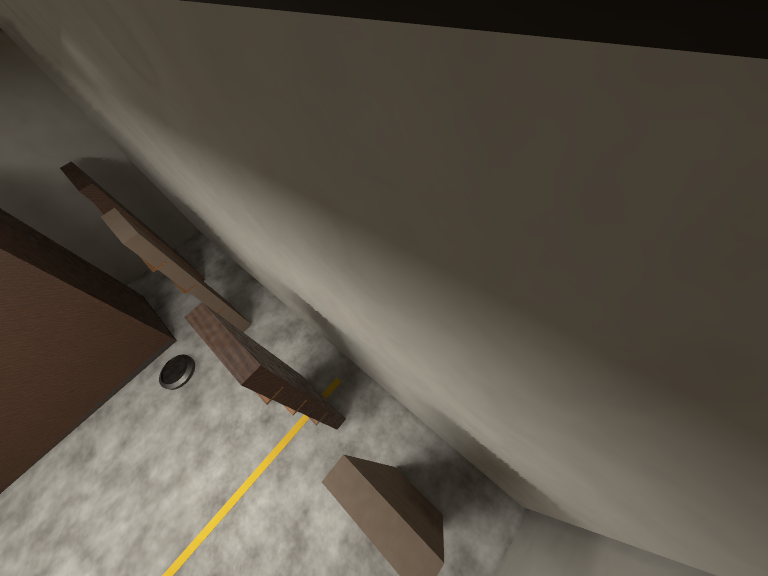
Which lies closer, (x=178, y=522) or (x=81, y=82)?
(x=81, y=82)

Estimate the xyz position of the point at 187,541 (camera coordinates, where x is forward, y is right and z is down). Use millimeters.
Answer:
(2803, -1854, 2392)

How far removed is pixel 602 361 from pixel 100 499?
475.9 cm

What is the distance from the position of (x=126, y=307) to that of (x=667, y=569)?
15.969 ft

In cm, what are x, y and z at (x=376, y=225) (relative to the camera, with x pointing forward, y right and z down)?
(61.4, -1.6, -12.9)

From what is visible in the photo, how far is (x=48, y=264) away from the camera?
2.899 m

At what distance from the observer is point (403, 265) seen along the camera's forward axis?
2.185 feet

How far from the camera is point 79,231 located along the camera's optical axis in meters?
4.046

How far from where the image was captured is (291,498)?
2.852 metres

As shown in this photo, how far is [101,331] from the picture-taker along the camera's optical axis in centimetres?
330.0

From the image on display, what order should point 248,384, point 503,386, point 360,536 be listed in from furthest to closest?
point 360,536 > point 248,384 > point 503,386

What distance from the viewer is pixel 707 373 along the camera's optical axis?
336 mm

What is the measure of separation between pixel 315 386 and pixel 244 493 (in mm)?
1177

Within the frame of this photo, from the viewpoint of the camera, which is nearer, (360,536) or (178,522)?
(360,536)

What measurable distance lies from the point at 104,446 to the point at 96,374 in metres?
0.830

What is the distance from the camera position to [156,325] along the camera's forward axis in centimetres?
391.5

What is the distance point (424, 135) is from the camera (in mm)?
361

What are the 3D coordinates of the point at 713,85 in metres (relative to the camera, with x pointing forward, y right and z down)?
(0.183, 0.203, -0.125)

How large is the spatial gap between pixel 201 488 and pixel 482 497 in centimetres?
276.6

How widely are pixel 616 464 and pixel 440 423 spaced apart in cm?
164.9

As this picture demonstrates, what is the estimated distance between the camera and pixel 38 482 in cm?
333.0

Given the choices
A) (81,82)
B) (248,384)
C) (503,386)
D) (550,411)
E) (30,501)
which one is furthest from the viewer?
(30,501)
